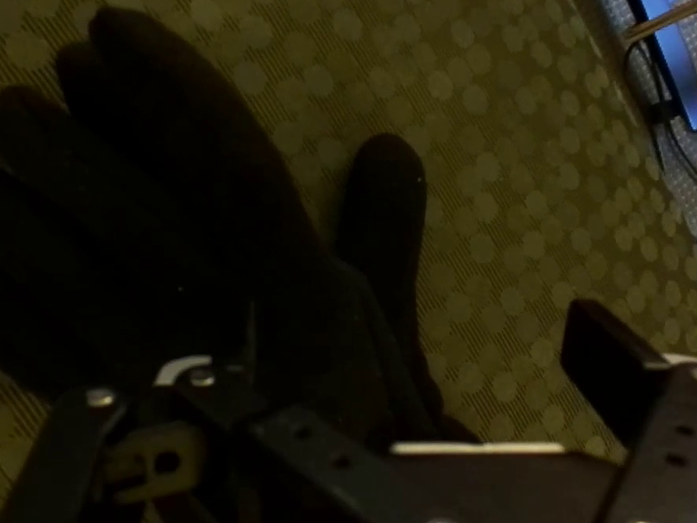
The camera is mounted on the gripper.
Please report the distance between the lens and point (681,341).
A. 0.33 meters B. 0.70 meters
A. 0.33 meters

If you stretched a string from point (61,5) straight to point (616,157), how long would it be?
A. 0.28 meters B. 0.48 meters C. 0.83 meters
A. 0.28 meters

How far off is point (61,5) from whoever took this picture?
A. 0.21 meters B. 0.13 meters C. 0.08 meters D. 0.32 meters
A. 0.21 meters

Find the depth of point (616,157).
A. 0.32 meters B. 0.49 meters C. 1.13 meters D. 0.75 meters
A. 0.32 meters

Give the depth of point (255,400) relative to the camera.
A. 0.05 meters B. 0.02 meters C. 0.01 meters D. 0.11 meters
D. 0.11 meters

